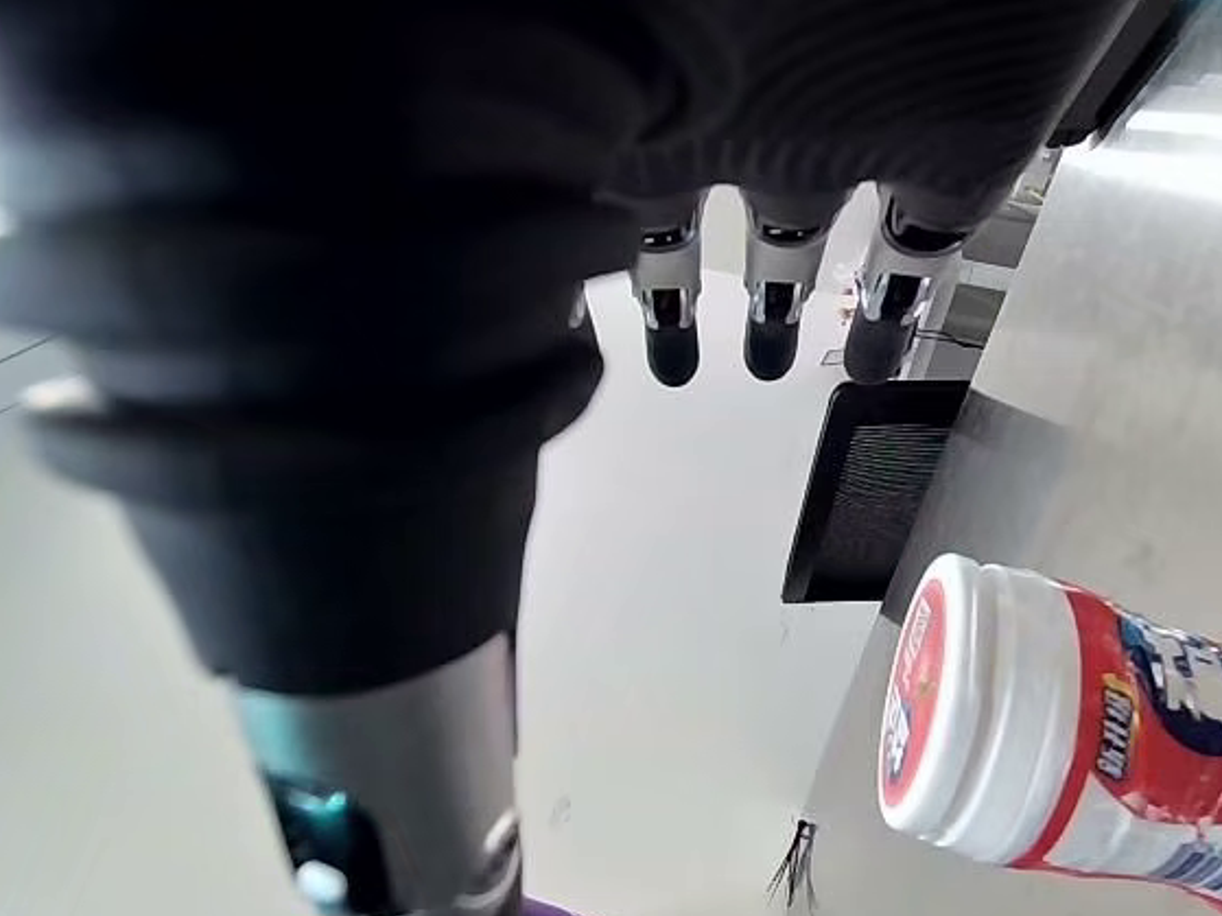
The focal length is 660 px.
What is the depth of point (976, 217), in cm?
10.9
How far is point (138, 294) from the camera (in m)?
0.044
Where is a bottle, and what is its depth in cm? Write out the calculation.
Position in the image: (1072, 735)
Opposite edges: (1116, 878), (1178, 630)
Size in pixels = sqrt((1178 - 1116)^2 + (878 - 630)^2) = 256 px
True size ≈ 3.9 cm
Depth = focal length * true size / size in pixels = 660 * 3.9 / 256 = 10.1 cm
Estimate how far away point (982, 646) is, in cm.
9.7
